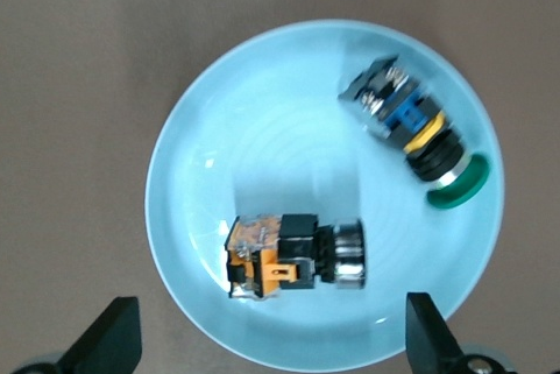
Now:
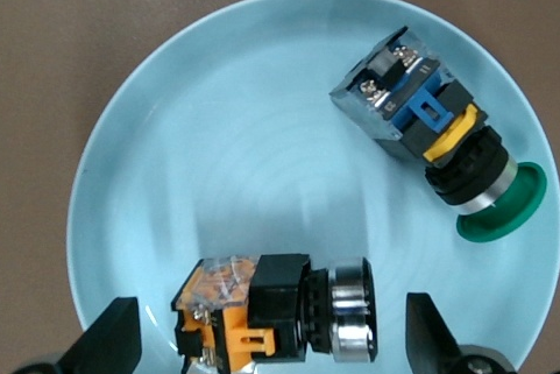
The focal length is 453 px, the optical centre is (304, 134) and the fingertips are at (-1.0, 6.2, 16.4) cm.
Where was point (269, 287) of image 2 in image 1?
[291, 236]
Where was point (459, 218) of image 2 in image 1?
[428, 192]
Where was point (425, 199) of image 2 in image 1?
[404, 177]
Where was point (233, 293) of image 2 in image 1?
[266, 239]
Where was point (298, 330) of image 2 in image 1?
[312, 266]
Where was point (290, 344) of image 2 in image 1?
[306, 275]
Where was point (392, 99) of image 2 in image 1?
[385, 107]
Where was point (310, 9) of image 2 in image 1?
[325, 35]
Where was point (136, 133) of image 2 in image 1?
[193, 123]
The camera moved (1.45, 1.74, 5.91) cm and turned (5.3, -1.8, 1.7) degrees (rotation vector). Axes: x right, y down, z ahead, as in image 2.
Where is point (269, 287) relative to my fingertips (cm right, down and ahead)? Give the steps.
Same point in image 1: (291, 236)
Lens distortion: small
Corrected for the turn = (291, 236) rotated by (-5.3, 1.8, -1.7) degrees = (309, 281)
Parallax in x = 309 - 269 = 40 px
Pixels from centre = 309 - 304 = 5 px
Depth = (focal length * move right - pixels from centre * move ahead) / parallax = (453 * 1.45 - 5 * 5.91) / 40 = (656.85 - 29.55) / 40 = 627.3 / 40 = 15.7 cm
Right of the camera = (x - centre x) * depth / focal length = (269 - 304) * 15.7 / 453 = -1.2 cm
Down from the camera = (y - centre y) * depth / focal length = (287 - 134) * 15.7 / 453 = 5.3 cm
Offset = (right, down, depth) - fingertips = (-1.2, 5.3, 15.7) - (-1.0, 6.2, 16.4) = (-0.2, -0.9, -0.7) cm
Is that point where the fingertips would close? yes
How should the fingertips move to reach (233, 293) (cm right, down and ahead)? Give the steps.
Same point in image 1: (266, 239)
Lens distortion: small
Corrected for the turn = (266, 239) rotated by (-5.3, 1.8, -1.7) degrees = (283, 285)
Parallax in x = 283 - 233 = 50 px
Pixels from centre = 283 - 304 = -21 px
Depth = (focal length * move right - pixels from centre * move ahead) / parallax = (453 * 1.45 - (-21) * 5.91) / 50 = (656.85 - (-124.11)) / 50 = 780.96 / 50 = 15.6 cm
Right of the camera = (x - centre x) * depth / focal length = (233 - 304) * 15.6 / 453 = -2.4 cm
Down from the camera = (y - centre y) * depth / focal length = (293 - 134) * 15.6 / 453 = 5.5 cm
Offset = (right, down, depth) - fingertips = (-2.4, 5.5, 15.6) - (-1.0, 6.2, 16.4) = (-1.4, -0.7, -0.8) cm
Is that point where the fingertips would close? yes
